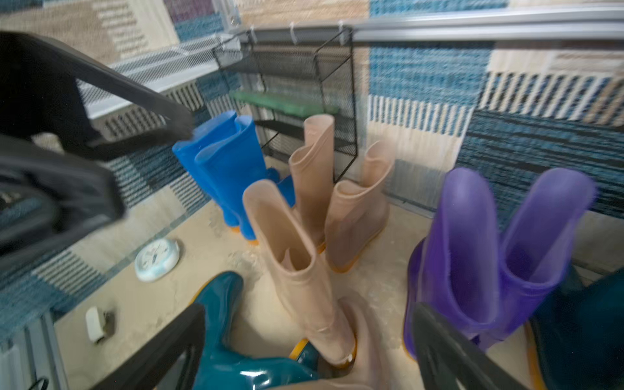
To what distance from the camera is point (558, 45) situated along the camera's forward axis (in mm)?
308

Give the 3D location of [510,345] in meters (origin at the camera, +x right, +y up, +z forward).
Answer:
(0.334, -0.234, 0.361)

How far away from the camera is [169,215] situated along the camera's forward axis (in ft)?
2.28

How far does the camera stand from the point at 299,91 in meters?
0.64

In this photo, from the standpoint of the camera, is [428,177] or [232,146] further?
[428,177]

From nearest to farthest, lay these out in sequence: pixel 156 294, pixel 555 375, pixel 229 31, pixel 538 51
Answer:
1. pixel 555 375
2. pixel 538 51
3. pixel 156 294
4. pixel 229 31

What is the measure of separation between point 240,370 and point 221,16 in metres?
0.79

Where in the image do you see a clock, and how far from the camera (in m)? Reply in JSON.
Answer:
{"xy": [156, 260], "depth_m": 0.555}

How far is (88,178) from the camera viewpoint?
0.241 feet

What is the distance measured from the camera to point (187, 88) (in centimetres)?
61.9

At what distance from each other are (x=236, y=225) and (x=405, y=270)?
432mm

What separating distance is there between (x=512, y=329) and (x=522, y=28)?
0.36 metres

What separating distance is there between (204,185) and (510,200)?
2.147 feet

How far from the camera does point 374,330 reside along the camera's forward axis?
0.41 meters

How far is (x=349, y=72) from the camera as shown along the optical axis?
50.8 centimetres

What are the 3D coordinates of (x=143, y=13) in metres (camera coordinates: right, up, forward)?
(-0.377, 0.382, 0.499)

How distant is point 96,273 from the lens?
593 mm

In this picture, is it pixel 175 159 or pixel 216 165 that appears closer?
pixel 216 165
